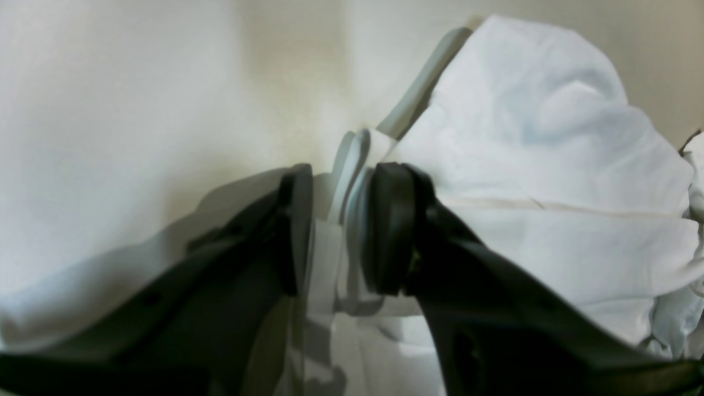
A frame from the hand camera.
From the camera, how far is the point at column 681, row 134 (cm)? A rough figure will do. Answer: Its depth is about 30 cm.
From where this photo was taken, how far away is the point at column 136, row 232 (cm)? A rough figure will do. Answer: That's 10 cm.
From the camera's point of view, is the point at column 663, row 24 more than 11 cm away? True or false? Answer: True
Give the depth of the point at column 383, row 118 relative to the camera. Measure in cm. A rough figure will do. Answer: Roughly 14 cm.
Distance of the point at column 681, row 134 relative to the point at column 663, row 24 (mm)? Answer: Roughly 110 mm.
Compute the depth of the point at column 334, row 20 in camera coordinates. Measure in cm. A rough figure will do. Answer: Estimated at 12 cm.
